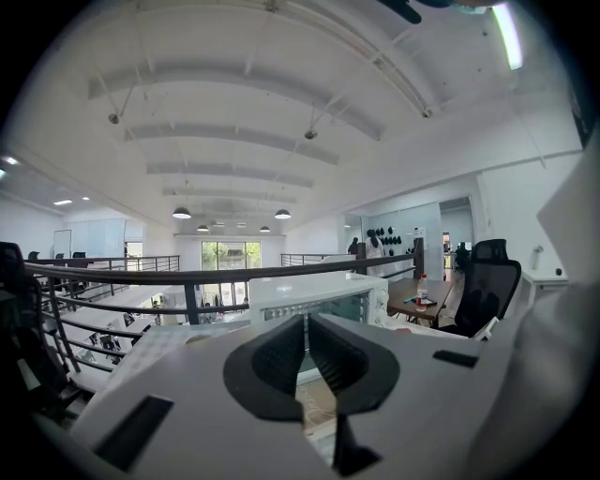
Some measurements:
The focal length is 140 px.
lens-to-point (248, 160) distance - 3.6 meters
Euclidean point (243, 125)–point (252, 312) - 3.5 meters
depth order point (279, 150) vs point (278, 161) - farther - point (278, 161)
